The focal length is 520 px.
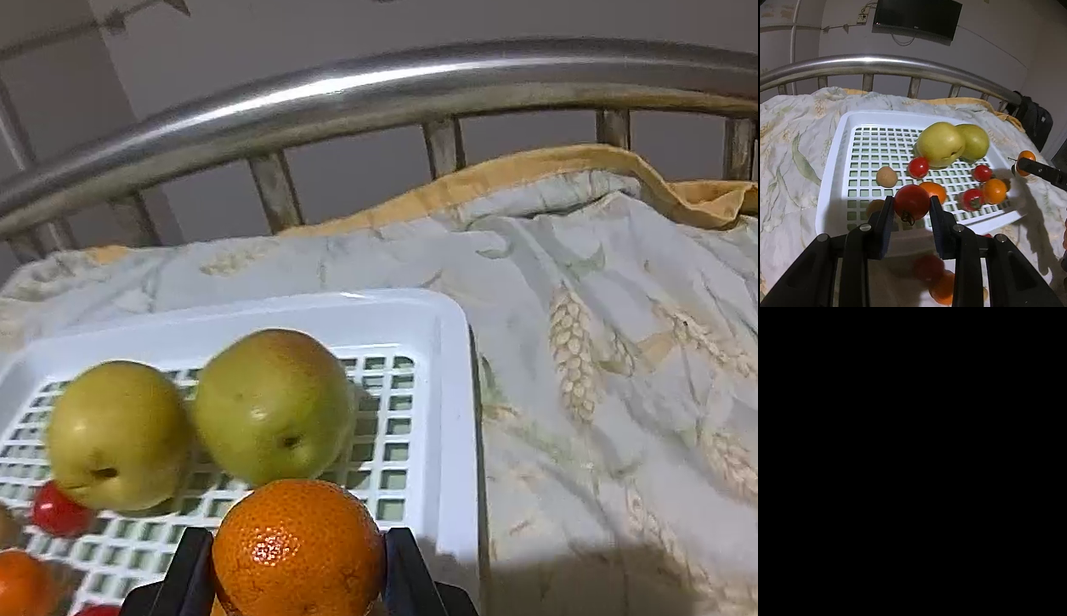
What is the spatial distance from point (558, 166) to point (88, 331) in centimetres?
36.4

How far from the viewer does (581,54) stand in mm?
348

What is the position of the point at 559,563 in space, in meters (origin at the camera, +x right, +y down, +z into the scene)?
(0.073, 0.092, 0.174)

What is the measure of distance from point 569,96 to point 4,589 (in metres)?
0.46

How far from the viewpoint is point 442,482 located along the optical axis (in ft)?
0.60

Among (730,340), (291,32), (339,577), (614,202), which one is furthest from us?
(291,32)

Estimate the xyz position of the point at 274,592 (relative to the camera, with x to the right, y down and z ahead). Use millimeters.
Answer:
(-20, 57, 93)

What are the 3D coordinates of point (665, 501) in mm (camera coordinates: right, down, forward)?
(124, 73, 185)

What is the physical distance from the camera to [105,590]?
18.0cm

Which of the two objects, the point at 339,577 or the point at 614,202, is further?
the point at 614,202

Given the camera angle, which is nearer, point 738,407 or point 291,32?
point 738,407

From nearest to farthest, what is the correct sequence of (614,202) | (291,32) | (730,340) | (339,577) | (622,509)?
(339,577) → (622,509) → (730,340) → (614,202) → (291,32)

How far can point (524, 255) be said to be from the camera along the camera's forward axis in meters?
0.33

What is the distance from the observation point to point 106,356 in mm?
319

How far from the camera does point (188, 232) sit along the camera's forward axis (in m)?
1.60

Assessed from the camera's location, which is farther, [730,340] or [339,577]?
[730,340]

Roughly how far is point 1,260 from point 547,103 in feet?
2.03

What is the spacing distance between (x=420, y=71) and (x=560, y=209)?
5.65 inches

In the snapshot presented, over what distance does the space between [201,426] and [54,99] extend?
123.1cm

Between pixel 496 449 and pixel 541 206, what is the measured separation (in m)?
0.23

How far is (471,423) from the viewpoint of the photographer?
0.675ft

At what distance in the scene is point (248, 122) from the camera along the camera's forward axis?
1.254 ft

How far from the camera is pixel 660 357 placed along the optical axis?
0.826ft
